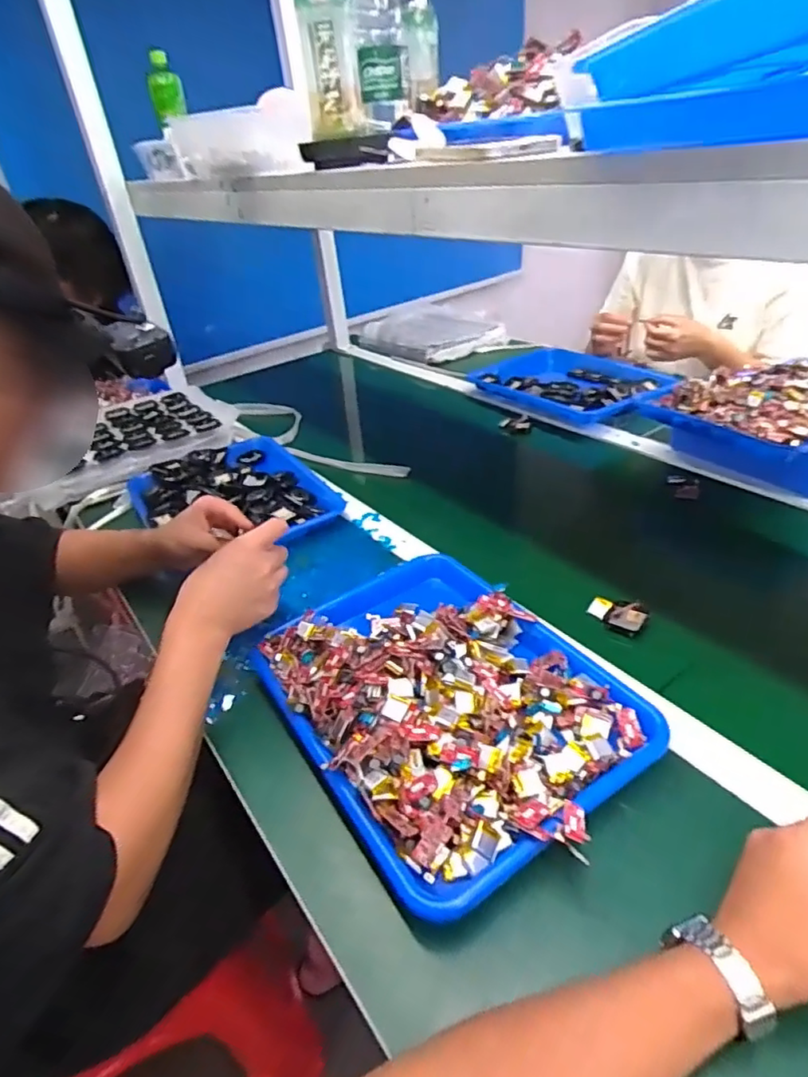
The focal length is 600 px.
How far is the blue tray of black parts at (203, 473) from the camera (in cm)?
87.1
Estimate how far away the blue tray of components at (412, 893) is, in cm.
53.7
